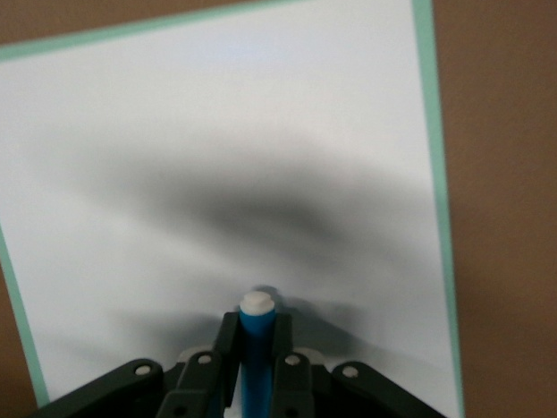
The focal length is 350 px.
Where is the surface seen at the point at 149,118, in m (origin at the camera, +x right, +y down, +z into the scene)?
(-0.061, -0.042, 0.163)

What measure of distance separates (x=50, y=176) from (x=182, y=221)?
69 mm

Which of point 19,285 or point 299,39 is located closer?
point 299,39

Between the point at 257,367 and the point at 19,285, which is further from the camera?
the point at 19,285

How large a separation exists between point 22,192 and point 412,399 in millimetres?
191

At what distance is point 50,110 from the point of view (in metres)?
0.17

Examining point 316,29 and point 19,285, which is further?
point 19,285

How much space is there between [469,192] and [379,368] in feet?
0.32

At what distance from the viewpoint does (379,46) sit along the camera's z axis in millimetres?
154

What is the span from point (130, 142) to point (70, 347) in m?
0.11

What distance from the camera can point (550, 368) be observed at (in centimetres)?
17.0

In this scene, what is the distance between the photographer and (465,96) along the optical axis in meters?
0.16

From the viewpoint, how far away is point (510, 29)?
5.96 inches

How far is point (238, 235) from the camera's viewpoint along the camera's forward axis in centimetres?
16.8

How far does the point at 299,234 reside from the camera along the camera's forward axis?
0.17m

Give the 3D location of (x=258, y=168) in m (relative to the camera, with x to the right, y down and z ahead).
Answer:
(-0.009, -0.019, 0.163)

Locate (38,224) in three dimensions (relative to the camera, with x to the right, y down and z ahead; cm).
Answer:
(-12.0, 0.8, 17.3)

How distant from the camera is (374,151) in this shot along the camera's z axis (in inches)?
6.28

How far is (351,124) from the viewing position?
158 millimetres

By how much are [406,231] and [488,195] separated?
0.137ft

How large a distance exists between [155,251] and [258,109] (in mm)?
85
